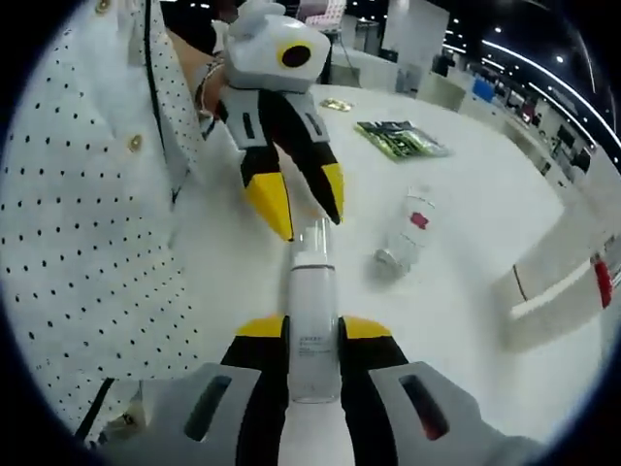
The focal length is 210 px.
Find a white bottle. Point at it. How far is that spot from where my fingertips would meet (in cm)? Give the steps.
Where the fingertips would meet: at (331, 313), depth ≈ 12.8 cm
White bottle: at (313, 317), depth ≈ 10.8 cm
Forward = object depth - fingertip depth = 10.8 - 12.8 = -2.0 cm
Right of the fingertips ≈ -1.2 cm
Down from the fingertips ≈ -0.6 cm
Straight-line distance = √(forward² + right² + down²) = √((-2.0)² + (-1.2)² + (-0.6)²) = 2.4 cm
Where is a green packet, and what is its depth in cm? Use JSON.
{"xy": [400, 140], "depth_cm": 29.5}
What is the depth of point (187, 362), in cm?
10.4
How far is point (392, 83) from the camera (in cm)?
162.5
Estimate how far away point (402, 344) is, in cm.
12.5
